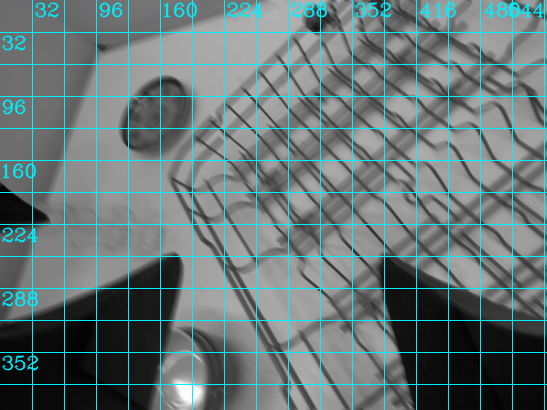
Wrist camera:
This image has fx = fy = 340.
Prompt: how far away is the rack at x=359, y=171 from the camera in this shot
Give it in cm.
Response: That's 41.0 centimeters.

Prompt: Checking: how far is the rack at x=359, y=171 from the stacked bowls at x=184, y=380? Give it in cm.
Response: The distance is about 32.1 centimeters.

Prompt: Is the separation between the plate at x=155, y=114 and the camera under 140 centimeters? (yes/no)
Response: yes

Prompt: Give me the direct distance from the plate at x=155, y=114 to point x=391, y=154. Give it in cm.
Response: Roughly 43.6 centimeters.

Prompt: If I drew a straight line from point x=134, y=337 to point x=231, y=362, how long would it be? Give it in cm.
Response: They're about 35.1 centimeters apart.

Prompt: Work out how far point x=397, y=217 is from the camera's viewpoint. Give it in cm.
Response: About 37.5 centimeters.

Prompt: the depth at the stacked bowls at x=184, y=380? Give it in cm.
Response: Approximately 38.5 centimeters.

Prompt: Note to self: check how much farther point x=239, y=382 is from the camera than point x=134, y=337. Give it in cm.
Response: It's 30.4 centimeters farther away.

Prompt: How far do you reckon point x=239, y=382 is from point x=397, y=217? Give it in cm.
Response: Somewhere around 27.1 centimeters.

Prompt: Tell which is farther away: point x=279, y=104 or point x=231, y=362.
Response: Point x=279, y=104, it's more distant.

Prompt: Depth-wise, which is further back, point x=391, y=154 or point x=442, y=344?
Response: That would be point x=391, y=154.

